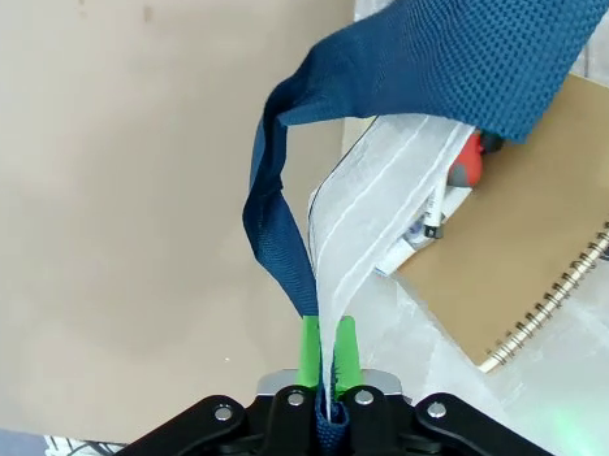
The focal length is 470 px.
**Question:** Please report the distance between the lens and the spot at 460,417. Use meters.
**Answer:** Approximately 0.088 m.

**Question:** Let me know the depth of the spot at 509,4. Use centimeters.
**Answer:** About 8.5 cm from the camera.

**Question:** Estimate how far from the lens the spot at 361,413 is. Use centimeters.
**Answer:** About 8.9 cm.

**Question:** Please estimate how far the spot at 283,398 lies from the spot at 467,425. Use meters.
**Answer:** Roughly 0.039 m.

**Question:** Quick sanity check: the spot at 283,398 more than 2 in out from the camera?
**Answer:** yes

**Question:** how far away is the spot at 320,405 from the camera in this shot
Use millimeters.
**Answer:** Maybe 97 mm.

